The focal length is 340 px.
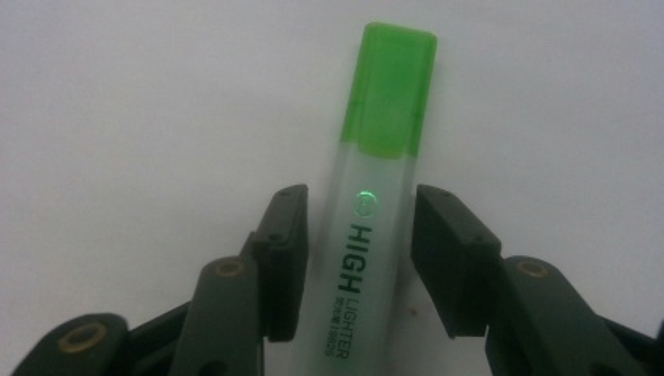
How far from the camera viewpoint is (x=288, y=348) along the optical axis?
0.095m

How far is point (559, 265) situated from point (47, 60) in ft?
0.665

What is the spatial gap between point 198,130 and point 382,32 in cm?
7.4

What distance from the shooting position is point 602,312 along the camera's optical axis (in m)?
0.118

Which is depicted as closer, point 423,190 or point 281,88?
point 423,190

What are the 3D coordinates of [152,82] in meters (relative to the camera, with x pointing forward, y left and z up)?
(0.126, 0.067, 0.039)

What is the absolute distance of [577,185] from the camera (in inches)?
4.79

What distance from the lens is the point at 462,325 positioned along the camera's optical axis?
7.3cm

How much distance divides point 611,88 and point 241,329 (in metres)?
0.149

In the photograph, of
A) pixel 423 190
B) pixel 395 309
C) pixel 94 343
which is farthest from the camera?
pixel 395 309

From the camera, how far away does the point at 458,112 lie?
12.4 cm

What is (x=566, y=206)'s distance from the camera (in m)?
0.121

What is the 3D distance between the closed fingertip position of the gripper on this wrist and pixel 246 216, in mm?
41

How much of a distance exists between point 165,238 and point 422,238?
9.0cm

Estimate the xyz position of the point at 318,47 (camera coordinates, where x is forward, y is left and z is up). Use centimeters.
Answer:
(12.7, 0.5, 5.2)

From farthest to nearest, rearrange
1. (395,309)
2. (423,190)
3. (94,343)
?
(395,309) > (423,190) > (94,343)

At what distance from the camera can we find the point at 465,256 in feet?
0.226

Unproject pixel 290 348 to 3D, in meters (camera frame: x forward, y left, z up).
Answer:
(0.095, 0.011, -0.045)

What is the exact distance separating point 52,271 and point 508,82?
0.180 meters

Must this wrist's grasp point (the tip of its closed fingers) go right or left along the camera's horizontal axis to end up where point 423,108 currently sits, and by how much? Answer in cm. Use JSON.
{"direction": "right", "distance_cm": 2.2}

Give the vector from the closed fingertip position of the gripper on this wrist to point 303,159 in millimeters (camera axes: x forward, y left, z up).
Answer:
(11, 19, 17)

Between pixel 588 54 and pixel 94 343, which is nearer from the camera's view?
pixel 94 343

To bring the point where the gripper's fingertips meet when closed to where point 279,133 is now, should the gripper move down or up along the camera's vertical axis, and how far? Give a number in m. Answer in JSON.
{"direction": "up", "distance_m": 0.026}

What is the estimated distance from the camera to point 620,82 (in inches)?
4.90

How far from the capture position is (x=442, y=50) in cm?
12.6

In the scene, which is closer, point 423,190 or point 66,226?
point 423,190

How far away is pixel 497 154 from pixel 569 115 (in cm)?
3.1
